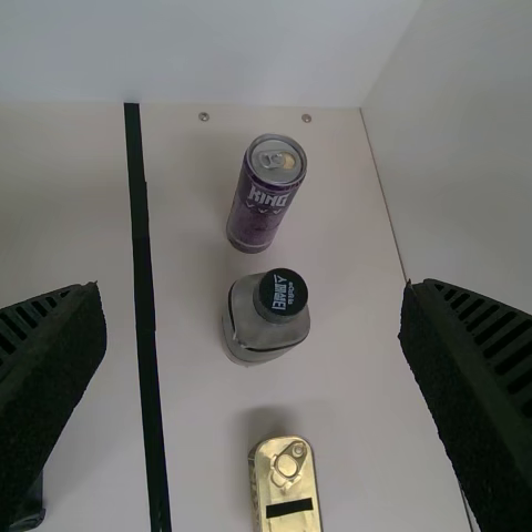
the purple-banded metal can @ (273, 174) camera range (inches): 14.9
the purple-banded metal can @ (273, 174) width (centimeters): 5.3
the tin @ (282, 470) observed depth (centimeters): 39.2
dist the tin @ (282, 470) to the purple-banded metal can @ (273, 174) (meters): 0.264
